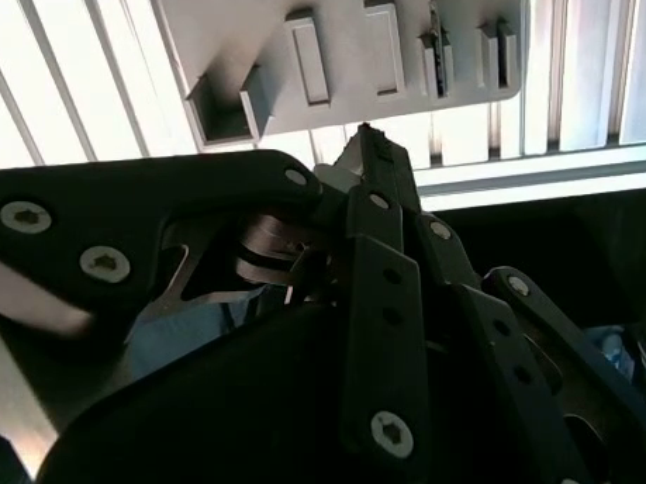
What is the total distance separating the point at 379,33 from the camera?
0.316m

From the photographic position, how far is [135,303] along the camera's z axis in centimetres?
7.5

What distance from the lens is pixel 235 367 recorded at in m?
0.075

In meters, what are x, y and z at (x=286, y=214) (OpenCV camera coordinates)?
(-0.007, -0.006, 0.111)

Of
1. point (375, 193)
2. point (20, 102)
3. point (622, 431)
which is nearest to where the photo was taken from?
point (622, 431)

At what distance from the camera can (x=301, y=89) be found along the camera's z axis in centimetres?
33.6

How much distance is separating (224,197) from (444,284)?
0.147ft

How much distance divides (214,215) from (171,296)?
1.7cm

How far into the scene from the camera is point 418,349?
0.273ft

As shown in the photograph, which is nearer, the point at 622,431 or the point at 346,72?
the point at 622,431

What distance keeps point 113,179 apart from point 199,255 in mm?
24

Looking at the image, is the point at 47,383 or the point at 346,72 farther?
the point at 346,72

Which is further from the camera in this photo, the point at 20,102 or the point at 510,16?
the point at 20,102

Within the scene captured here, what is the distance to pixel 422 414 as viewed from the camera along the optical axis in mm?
73

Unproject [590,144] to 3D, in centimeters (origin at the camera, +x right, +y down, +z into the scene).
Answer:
(18.2, -6.7, 37.1)

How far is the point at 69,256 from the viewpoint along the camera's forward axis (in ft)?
0.244

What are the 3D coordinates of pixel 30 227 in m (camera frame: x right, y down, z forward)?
(-0.039, -0.002, 0.075)

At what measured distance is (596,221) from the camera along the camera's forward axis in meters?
1.343

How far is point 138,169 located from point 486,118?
31.0cm

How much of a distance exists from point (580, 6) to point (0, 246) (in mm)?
341

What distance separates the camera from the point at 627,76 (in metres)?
0.340

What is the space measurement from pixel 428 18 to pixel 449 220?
1086mm

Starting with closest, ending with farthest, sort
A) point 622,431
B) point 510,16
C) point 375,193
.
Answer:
point 622,431
point 375,193
point 510,16
